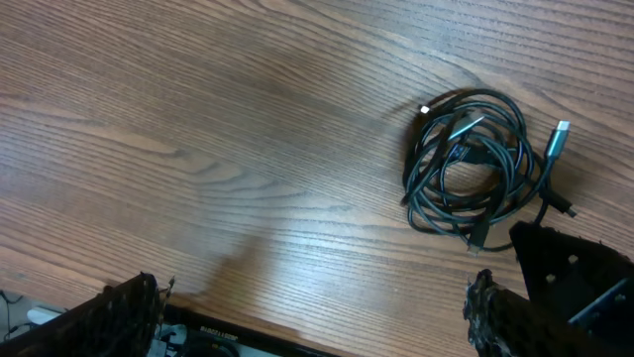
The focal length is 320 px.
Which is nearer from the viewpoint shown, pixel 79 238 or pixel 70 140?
pixel 70 140

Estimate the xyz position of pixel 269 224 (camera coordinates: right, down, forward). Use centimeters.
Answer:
(-5.2, 4.9, 34.7)

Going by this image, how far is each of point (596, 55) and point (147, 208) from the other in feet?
1.47

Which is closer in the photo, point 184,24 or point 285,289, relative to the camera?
point 184,24

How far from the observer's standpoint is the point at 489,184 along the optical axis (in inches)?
12.38

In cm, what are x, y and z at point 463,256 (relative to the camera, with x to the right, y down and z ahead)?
(15.7, 8.3, 34.6)

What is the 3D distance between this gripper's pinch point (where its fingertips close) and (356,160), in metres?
0.23

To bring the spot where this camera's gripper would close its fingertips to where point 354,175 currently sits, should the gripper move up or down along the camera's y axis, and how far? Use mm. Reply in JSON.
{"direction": "up", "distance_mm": 38}

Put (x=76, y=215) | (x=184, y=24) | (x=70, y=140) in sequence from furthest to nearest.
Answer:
(x=76, y=215) → (x=70, y=140) → (x=184, y=24)

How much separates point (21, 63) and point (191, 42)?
0.555ft

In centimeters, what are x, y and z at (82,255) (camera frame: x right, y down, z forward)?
(-28.1, 9.1, 38.0)

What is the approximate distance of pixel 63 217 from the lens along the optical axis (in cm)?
36.2

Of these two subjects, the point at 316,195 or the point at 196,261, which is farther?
the point at 196,261

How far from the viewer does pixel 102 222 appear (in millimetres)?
361

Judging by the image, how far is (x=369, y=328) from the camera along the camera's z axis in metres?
0.39

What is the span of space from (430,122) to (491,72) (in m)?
0.07

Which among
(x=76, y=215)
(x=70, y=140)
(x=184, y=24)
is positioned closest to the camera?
(x=184, y=24)

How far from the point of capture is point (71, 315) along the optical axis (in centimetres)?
6.7

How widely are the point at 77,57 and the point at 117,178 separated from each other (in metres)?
0.12

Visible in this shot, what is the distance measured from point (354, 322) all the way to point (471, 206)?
196 millimetres

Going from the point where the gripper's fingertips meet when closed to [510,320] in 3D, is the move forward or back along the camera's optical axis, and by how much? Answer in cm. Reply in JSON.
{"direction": "back", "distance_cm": 1.7}

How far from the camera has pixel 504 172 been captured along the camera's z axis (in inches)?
11.42

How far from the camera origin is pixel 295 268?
36.6cm

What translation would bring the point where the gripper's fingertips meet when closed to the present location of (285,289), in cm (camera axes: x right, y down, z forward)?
(-3.7, 9.5, 28.2)

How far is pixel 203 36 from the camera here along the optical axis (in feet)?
0.92

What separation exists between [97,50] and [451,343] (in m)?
0.49

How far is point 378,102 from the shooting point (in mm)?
293
